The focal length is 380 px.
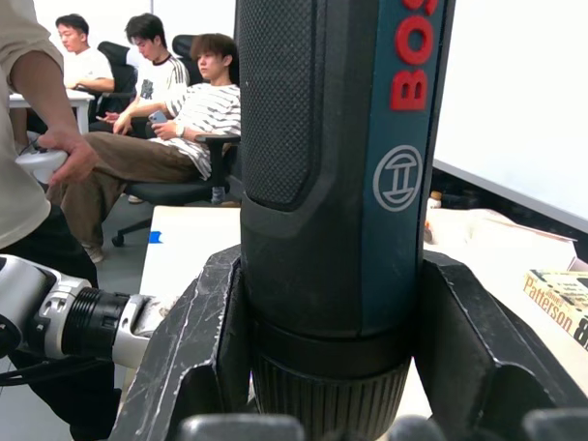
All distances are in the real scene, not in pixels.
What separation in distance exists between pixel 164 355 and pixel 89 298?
28.7 centimetres

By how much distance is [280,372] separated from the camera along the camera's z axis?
78 mm

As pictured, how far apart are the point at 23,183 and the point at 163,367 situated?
0.748 m

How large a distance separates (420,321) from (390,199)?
32 millimetres

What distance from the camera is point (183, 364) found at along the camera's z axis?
5.8 cm

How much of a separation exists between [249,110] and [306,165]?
0.015m

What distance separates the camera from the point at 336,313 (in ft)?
0.223

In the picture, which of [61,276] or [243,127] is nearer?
[243,127]

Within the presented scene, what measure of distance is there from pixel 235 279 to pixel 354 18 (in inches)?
1.98

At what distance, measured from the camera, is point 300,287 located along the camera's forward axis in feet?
0.222

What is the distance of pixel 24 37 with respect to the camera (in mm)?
638

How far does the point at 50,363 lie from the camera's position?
1.056 feet

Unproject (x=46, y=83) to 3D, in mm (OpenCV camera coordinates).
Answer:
(-427, -237, 657)

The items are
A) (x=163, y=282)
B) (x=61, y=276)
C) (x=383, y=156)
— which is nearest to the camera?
(x=383, y=156)

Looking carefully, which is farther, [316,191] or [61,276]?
[61,276]

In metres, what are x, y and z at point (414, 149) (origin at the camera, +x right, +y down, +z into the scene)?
(0.020, -0.012, 0.062)

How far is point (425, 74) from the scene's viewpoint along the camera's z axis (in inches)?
2.34

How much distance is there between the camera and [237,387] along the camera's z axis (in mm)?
65

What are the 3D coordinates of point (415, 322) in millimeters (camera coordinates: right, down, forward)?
(25, 21, 80)

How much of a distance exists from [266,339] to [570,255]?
0.728 m

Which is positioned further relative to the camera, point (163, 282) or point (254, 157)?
point (163, 282)

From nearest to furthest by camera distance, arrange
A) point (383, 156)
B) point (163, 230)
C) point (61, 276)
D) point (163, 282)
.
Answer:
point (383, 156), point (61, 276), point (163, 282), point (163, 230)

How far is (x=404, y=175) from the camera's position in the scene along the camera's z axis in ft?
0.205
